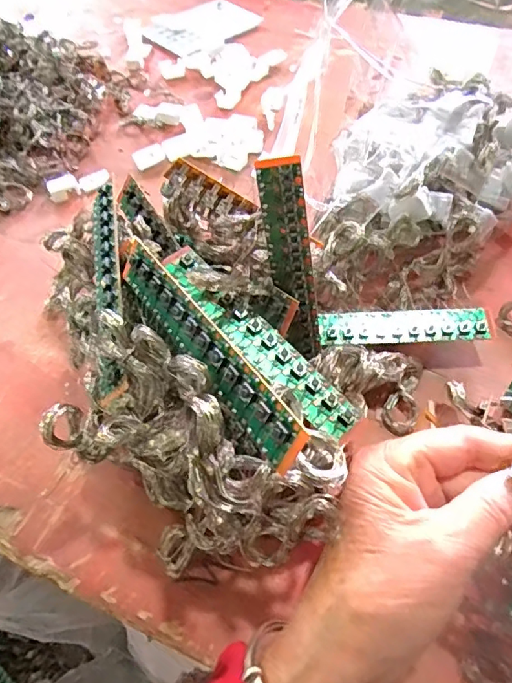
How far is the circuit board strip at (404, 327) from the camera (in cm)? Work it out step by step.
Opposite edges: (318, 329), (488, 324)
Real size ≈ 10.5 cm
Size in the image = √((488 - 318)² + (329 - 324)²) = 170 px
Focal length ≈ 520 px
Distance from the camera = focal length · real size / size in the image = 520 · 10.5 / 170 = 32.1 cm
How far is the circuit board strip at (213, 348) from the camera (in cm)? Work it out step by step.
Opposite edges: (127, 253), (292, 465)
Real size ≈ 11.0 cm
Size in the image = √((292 - 127)² + (465 - 253)²) = 269 px
Distance from the camera = focal length · real size / size in the image = 520 · 11.0 / 269 = 21.3 cm
